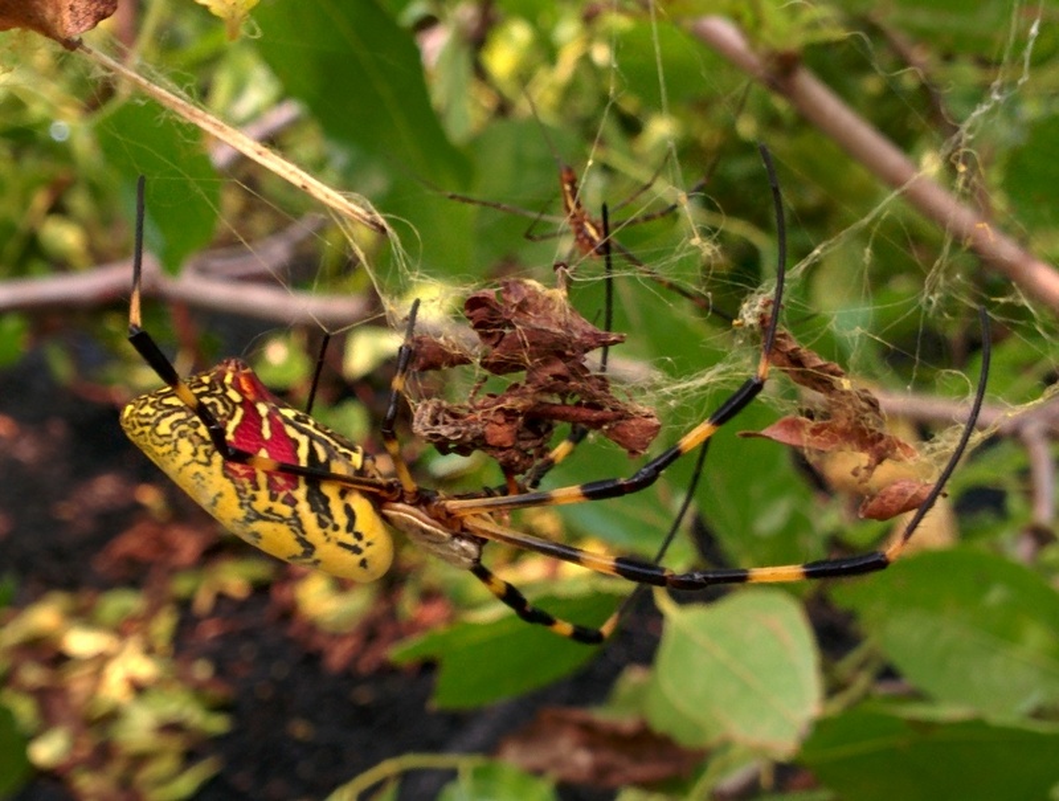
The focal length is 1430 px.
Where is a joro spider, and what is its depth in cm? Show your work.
Pixel: (359, 506)
Endpoints: (127, 433), (915, 526)
Apparent span = sqrt((915 - 127)**2 + (526 - 433)**2) = 793 px
Physical span ~ 6.4 cm
Distance from the camera = focal length * physical span / apparent span = 1430 * 6.4 / 793 = 11.5 cm
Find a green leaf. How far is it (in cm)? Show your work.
Pixel: (505, 653)
Endpoints: (399, 663), (613, 611)
Apparent span = sqrt((613 - 399)**2 + (663 - 611)**2) = 220 px
Physical span ~ 2.3 cm
Distance from the camera = focal length * physical span / apparent span = 1430 * 2.3 / 220 = 14.9 cm
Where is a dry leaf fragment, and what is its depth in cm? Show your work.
Pixel: (543, 388)
Endpoints: (416, 364), (654, 415)
Apparent span = sqrt((654 - 416)**2 + (415 - 364)**2) = 243 px
Physical span ~ 1.7 cm
Distance from the camera = focal length * physical span / apparent span = 1430 * 1.7 / 243 = 10.0 cm
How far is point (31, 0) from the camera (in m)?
0.086
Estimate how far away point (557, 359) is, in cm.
10.1
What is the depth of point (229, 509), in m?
0.112
